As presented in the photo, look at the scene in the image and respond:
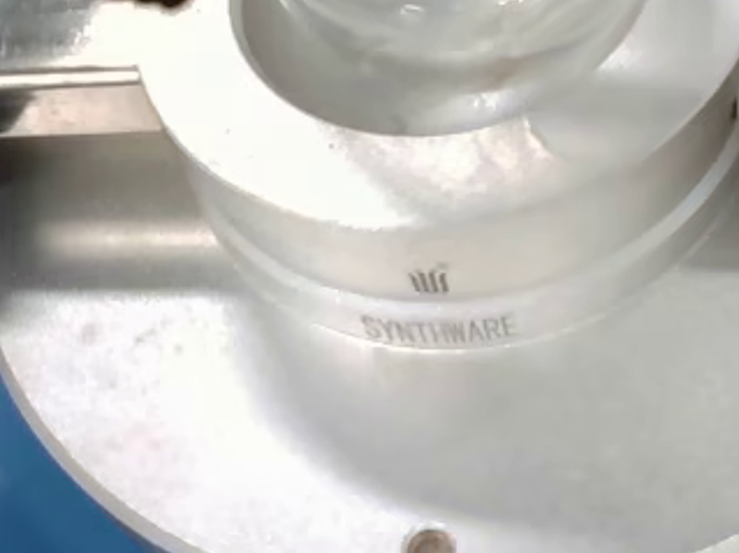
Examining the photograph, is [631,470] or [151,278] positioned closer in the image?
[631,470]

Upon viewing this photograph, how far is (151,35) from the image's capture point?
0.177 meters

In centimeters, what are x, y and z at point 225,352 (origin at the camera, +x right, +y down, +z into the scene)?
(-1.8, 1.0, 18.2)

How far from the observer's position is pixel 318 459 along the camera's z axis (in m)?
0.172

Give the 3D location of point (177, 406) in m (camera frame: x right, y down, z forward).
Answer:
(-0.024, 0.016, 0.179)

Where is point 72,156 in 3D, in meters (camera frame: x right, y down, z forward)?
(-0.042, -0.017, 0.202)

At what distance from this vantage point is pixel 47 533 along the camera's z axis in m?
0.209

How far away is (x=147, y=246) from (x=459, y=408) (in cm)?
5.0

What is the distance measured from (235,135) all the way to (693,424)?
6.4cm

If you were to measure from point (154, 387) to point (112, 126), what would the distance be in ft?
0.117

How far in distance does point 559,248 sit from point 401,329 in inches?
0.89

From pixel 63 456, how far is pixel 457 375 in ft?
0.166

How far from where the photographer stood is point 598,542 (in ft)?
0.526

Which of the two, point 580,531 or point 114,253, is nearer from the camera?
point 580,531

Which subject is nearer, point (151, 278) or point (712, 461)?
point (712, 461)

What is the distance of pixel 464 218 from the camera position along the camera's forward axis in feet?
0.516

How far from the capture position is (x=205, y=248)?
190 mm

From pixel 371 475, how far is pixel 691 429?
3.8 centimetres

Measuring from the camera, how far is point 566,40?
159 millimetres

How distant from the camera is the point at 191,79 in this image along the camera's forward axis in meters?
0.173

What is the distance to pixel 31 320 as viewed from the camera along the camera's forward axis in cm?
19.0
